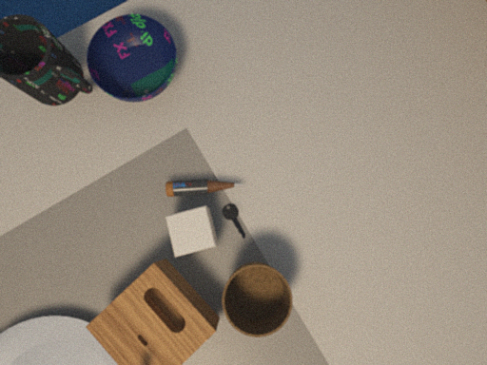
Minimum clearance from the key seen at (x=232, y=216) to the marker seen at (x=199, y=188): 0.017 m
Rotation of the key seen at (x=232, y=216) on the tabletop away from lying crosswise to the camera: 62 deg
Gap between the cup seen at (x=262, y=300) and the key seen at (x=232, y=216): 0.028 m
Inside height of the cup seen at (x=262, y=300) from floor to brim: 0.055 m
